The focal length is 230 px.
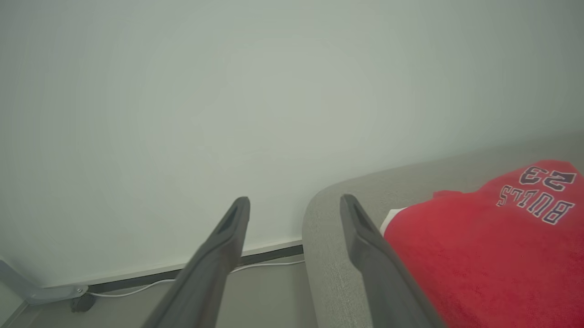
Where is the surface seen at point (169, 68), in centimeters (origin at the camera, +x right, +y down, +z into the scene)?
(-26.1, -24.2, 48.2)

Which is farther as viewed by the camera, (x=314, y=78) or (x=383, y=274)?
(x=314, y=78)

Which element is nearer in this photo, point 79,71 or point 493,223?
point 493,223

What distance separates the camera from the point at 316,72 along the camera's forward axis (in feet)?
1.702

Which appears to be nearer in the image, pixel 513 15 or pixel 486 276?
pixel 486 276

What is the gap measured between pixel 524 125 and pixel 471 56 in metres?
0.323

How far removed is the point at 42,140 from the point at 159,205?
0.308m

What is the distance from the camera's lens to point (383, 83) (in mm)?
547

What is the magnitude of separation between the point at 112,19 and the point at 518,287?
70.6cm

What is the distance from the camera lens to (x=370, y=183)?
0.462 meters

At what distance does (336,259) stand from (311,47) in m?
0.441

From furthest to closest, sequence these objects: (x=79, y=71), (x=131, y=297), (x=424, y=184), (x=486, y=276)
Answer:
(x=131, y=297) > (x=79, y=71) > (x=424, y=184) > (x=486, y=276)

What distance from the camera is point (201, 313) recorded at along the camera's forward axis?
0.061m

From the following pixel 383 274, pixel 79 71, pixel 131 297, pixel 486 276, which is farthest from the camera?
pixel 131 297

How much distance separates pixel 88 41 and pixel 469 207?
2.282ft

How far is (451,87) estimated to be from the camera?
0.569 m

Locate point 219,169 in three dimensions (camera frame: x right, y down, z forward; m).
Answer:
(-0.195, -0.031, 0.614)

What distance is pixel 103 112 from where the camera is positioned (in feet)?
1.672

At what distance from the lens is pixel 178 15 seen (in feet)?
1.436

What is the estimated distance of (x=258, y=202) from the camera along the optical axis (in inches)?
26.81

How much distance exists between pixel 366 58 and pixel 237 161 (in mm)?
405

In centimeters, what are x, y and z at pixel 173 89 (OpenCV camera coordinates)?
(-26.4, -20.4, 50.4)

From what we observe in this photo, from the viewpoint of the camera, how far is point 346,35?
1.598 feet
